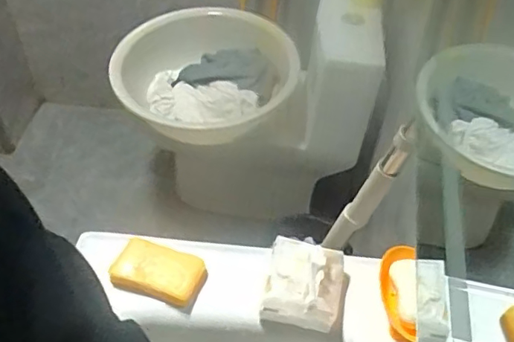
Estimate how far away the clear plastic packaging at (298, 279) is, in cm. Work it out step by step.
Edge pixels: (317, 245), (299, 327)
Actual span ≈ 10.4 cm
Span in pixels = √((317 − 299)² + (327 − 245)²) = 84 px
Focal length ≈ 540 px
Depth = focal length × actual span ÷ span in pixels = 540 × 10.4 ÷ 84 = 66.9 cm
